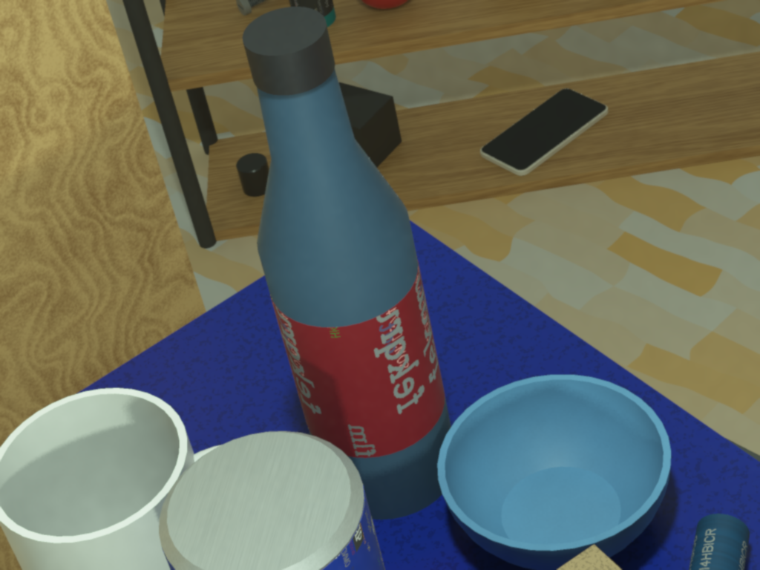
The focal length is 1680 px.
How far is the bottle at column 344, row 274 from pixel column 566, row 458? 15.3 cm
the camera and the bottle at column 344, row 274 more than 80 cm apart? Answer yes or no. No
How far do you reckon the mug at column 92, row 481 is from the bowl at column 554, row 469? 19.6 cm
